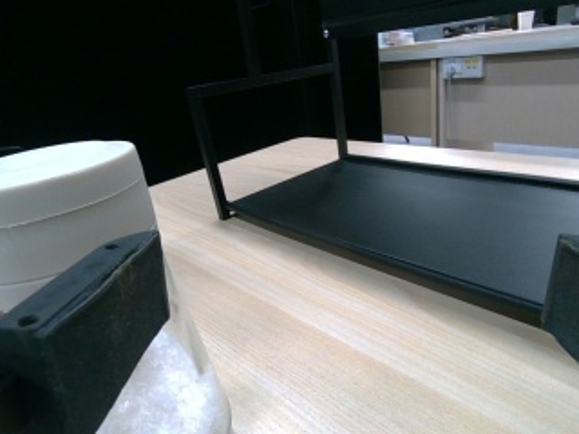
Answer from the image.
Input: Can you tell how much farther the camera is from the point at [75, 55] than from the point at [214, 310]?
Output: Roughly 78.5 cm farther from the camera.
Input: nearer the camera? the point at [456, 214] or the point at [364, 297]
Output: The point at [364, 297] is closer to the camera.
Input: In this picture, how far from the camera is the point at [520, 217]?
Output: It's roughly 32.5 cm from the lens.
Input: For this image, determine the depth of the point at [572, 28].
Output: About 122.6 cm.
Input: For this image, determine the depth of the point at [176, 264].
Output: Roughly 36.7 cm from the viewpoint.
